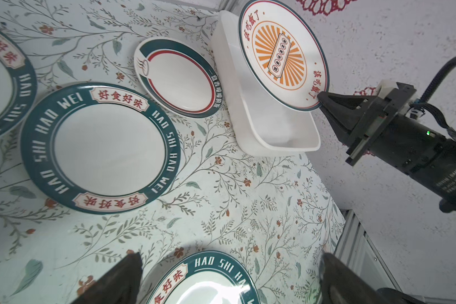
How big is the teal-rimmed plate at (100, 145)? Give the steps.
Actual span ≈ 18.0 cm
Edges: (94, 213), (105, 83)
Apparent span = sqrt((105 - 94)^2 + (213 - 83)^2) = 130 px
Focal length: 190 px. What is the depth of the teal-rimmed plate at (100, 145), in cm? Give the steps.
Depth = focal length * actual span / apparent span = 190 * 18.0 / 130 = 26.3 cm
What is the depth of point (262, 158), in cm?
44.3
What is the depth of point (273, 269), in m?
0.348
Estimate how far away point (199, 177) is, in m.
0.330
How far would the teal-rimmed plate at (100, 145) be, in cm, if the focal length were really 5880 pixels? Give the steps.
Depth = focal length * actual span / apparent span = 5880 * 18.0 / 130 = 814.2 cm
